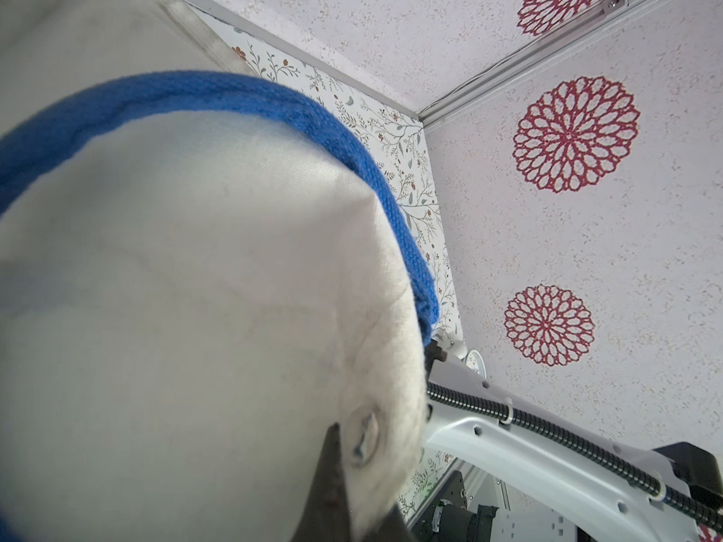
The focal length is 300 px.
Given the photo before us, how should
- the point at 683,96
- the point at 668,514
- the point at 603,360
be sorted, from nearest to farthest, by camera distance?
the point at 668,514, the point at 683,96, the point at 603,360

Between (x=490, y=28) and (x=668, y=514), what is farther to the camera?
(x=490, y=28)

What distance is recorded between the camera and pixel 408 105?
29.22 inches

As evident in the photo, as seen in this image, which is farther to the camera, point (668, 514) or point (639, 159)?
point (639, 159)

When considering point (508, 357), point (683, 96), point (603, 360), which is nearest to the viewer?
point (683, 96)

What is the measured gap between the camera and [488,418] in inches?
8.99

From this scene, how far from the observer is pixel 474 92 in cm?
70.1

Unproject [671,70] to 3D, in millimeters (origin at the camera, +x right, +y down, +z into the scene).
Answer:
(518, -314, 516)

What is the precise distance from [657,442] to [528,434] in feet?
1.884

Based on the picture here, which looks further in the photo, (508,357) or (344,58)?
(508,357)

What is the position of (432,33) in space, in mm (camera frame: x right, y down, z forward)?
(125, -396, 537)

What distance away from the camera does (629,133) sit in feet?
1.830

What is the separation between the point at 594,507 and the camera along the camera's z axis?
20.9 centimetres

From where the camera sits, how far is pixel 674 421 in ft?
1.813

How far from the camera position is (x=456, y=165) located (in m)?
0.783

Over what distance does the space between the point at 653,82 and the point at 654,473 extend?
612mm

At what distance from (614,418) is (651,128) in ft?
1.687

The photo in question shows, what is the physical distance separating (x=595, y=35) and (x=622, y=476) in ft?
2.285

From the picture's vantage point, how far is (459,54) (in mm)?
602

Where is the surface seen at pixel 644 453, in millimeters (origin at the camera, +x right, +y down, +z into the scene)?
(222, 134, 243)

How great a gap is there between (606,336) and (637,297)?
0.089 m

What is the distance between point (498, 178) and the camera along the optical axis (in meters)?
0.719

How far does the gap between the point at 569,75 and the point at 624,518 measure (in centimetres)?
69.9
